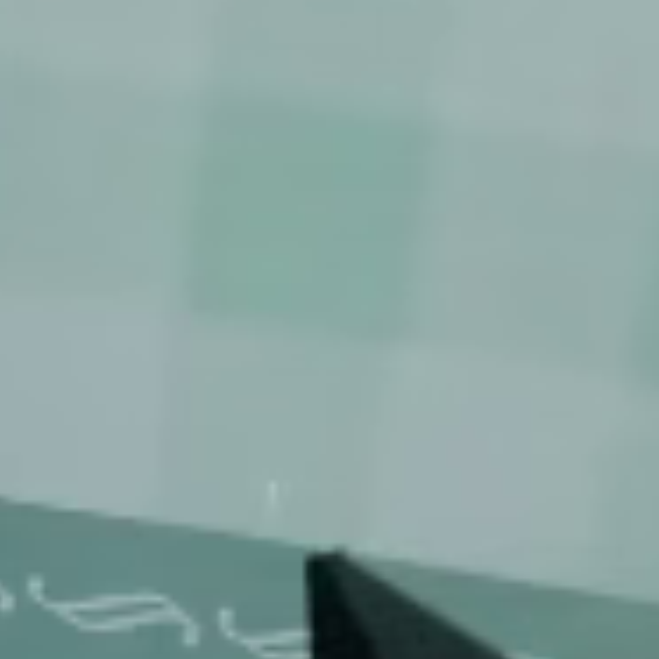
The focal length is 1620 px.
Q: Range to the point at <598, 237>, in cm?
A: It's roughly 30 cm from the lens.
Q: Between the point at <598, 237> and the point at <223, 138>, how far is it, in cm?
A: It comes to 7 cm.
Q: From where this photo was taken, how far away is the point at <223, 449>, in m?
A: Somewhere near 0.31 m.
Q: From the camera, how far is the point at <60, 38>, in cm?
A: That's 29 cm.
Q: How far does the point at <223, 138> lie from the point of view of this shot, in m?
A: That's 0.30 m.
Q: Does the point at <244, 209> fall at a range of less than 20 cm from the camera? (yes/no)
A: no
